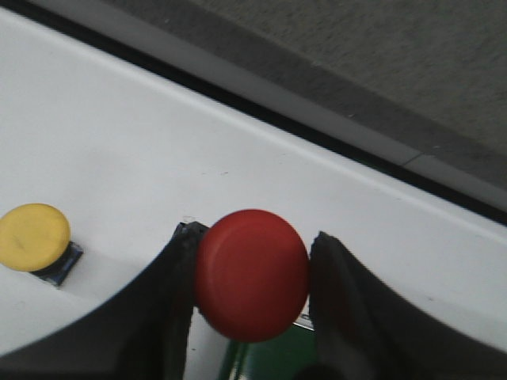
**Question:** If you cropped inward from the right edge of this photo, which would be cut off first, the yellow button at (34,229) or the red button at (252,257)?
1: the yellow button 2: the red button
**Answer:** 2: the red button

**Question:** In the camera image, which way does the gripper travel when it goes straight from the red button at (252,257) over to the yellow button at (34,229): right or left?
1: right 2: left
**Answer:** 2: left

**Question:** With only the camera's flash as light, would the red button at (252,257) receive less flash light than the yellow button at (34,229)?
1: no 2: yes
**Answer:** 1: no

